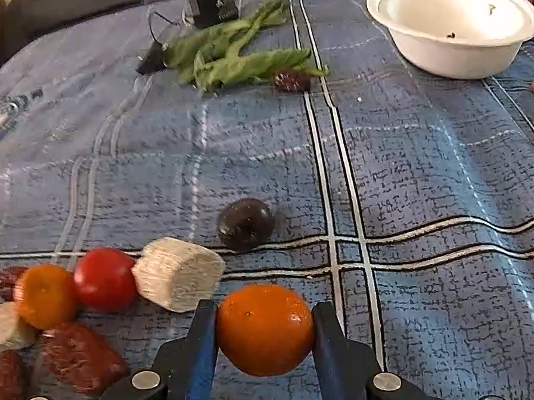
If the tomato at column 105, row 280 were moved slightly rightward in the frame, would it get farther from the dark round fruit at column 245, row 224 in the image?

no

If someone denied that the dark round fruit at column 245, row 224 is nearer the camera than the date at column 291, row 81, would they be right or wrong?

wrong

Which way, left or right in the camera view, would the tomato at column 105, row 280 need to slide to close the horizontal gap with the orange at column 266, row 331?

right

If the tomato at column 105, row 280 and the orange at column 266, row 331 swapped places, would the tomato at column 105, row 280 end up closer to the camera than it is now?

yes

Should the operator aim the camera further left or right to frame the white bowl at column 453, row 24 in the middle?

right

